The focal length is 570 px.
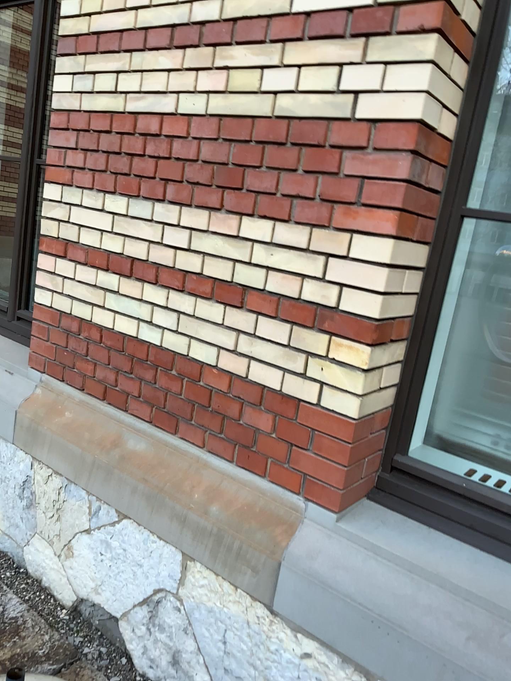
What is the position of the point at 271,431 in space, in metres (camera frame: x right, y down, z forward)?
(0.05, 0.28, 1.71)

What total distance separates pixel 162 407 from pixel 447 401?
1104mm

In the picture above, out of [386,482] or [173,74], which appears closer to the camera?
[386,482]

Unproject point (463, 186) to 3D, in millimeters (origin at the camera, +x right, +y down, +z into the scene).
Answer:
(594, -440, 1607)

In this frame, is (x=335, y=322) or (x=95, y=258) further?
(x=95, y=258)

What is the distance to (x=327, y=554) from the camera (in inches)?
61.3

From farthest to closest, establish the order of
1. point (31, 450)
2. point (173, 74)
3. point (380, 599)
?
point (31, 450)
point (173, 74)
point (380, 599)

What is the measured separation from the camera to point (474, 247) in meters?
2.12

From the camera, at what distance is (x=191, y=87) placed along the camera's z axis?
1818 millimetres

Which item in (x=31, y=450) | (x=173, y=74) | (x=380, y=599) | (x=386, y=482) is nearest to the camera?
(x=380, y=599)

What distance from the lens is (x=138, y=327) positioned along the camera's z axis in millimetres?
2054

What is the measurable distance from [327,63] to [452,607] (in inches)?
56.1

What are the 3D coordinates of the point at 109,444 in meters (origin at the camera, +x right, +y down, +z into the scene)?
(-0.54, 0.38, 2.08)

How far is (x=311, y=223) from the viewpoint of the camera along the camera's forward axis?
1572 mm

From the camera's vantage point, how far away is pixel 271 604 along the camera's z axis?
1.64 meters

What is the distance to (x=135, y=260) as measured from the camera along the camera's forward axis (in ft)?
6.69

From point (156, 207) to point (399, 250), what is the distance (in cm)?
88

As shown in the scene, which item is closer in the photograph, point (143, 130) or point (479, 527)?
point (479, 527)

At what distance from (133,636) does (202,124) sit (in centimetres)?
179

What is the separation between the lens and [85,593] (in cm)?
220

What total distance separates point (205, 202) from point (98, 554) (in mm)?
1357

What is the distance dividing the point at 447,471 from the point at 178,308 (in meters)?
1.01

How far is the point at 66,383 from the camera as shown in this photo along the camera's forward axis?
7.71 feet
